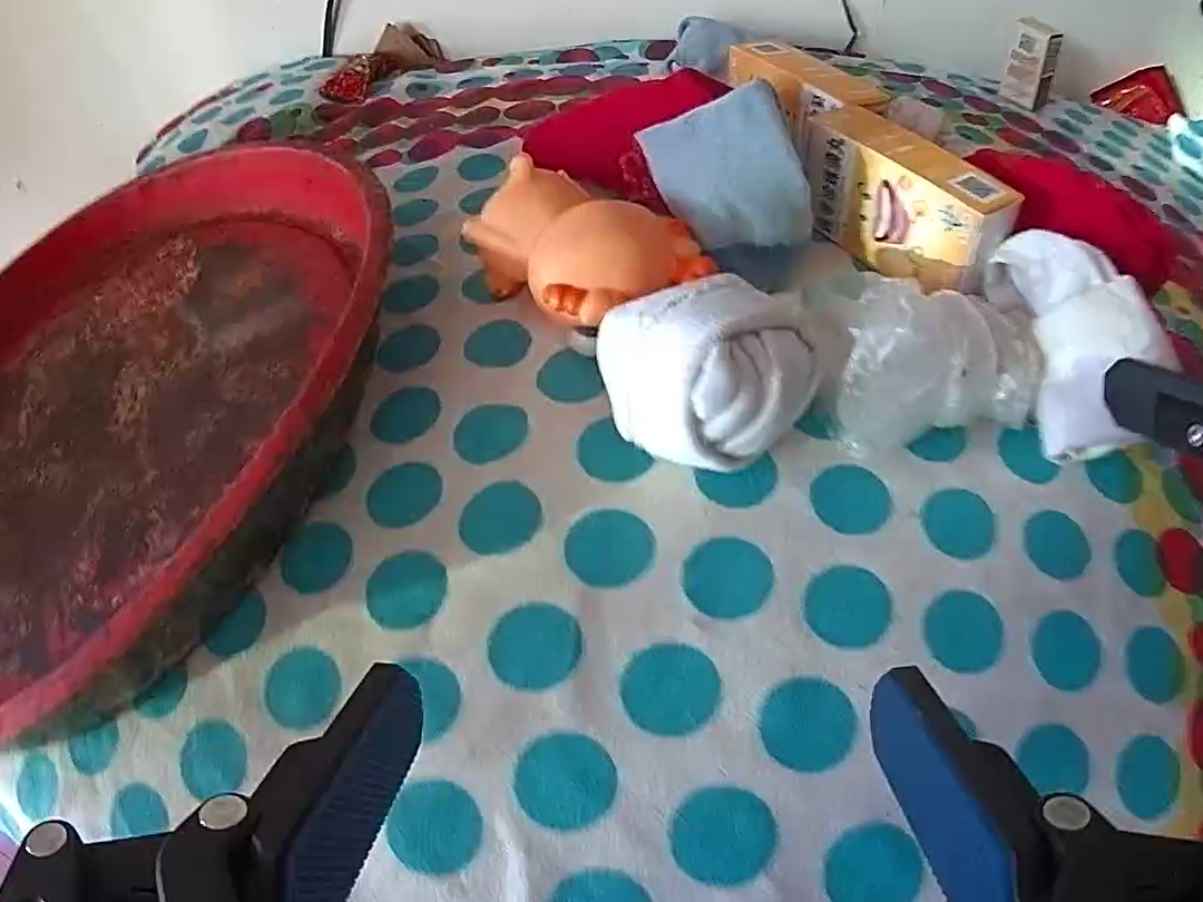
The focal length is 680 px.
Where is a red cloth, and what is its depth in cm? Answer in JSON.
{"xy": [1073, 202], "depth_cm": 21.1}
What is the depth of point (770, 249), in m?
0.227
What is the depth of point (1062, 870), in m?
0.057
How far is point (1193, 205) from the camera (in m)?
0.307
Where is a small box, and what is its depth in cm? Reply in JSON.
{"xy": [1035, 50], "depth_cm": 33.1}
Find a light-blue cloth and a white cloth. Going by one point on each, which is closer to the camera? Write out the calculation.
Light-blue cloth: at (725, 166), depth ≈ 21.1 cm
White cloth: at (707, 368), depth ≈ 16.5 cm
Depths: 16.5 < 21.1
Closer to the camera: white cloth
